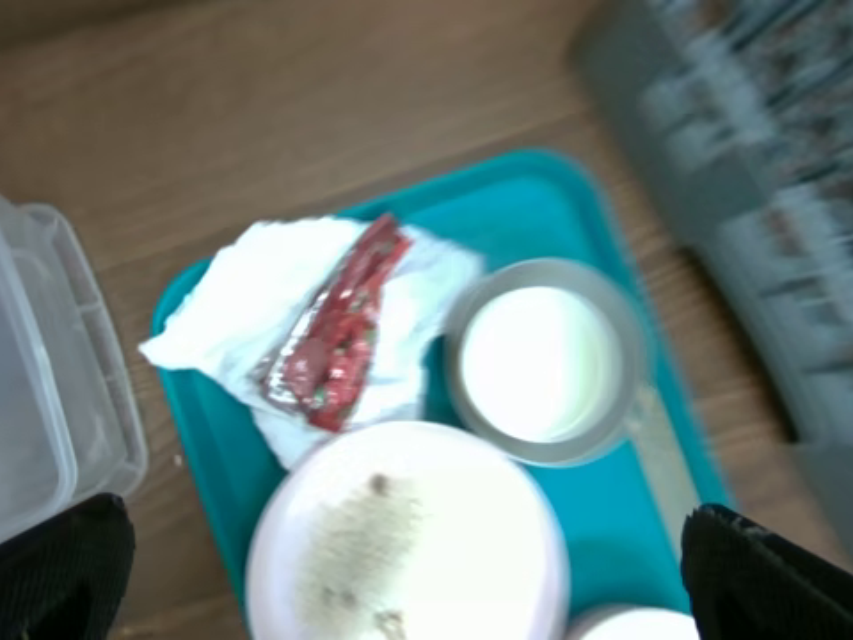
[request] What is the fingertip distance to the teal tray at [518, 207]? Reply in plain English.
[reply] Approximately 33.1 centimeters.
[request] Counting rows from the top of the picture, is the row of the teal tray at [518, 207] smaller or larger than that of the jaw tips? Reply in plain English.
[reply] The row number is smaller for the teal tray at [518, 207].
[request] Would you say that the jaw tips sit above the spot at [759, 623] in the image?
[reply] Yes.
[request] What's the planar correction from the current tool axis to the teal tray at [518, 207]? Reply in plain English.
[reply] It's 7.2 centimeters right and 3.2 centimeters down in the gripper's frame.
